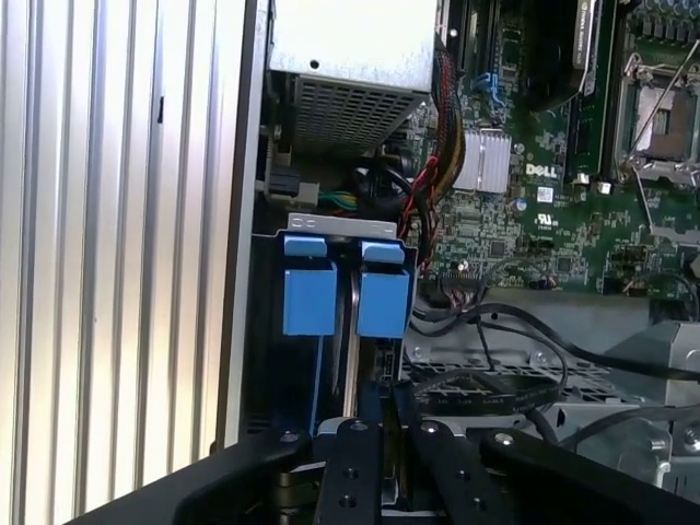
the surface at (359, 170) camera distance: 28.8 centimetres
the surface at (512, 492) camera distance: 9.4 centimetres
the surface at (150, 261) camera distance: 31.3 centimetres
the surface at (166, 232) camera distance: 31.4 centimetres
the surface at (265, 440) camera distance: 10.1 centimetres
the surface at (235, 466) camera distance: 8.9 centimetres
